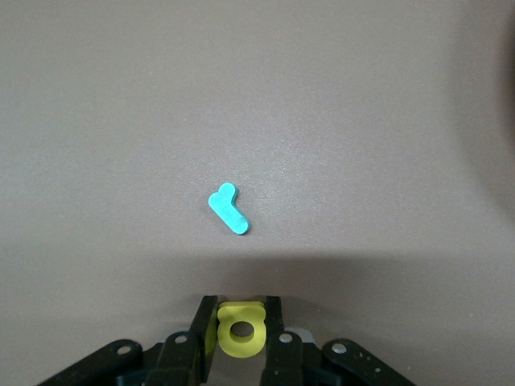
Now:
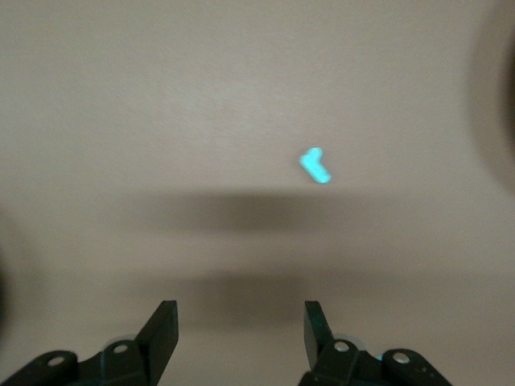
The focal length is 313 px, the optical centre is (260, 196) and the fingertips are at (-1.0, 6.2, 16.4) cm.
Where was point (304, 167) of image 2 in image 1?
[215, 211]
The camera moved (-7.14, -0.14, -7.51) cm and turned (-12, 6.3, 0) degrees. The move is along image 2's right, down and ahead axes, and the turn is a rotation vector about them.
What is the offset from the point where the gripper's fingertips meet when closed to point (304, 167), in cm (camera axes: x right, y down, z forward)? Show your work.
Match in image 1: (215, 211)
Lens distortion: small
With the camera's turn undone = (215, 211) rotated by (12, -6.3, 0) degrees = (178, 145)
Parallax in x = 178 - 304 = -126 px
Pixels from centre = 178 - 260 = -82 px
Depth = (focal length * move right - pixels from centre * move ahead) / parallax = (313 * (-7.14) - (-82) * (-7.51)) / (-126) = (-2234.82 - 615.82) / (-126) = -2850.64 / (-126) = 22.6 cm
Right of the camera = (x - centre x) * depth / focal length = (304 - 260) * 22.6 / 313 = 3.2 cm
Down from the camera = (y - centre y) * depth / focal length = (167 - 196) * 22.6 / 313 = -2.1 cm
Offset = (right, down, depth) - fingertips = (3.2, -2.1, 22.6) - (-1.0, 6.2, 16.4) = (4.2, -8.3, 6.2) cm
Is that point where the fingertips would close? no
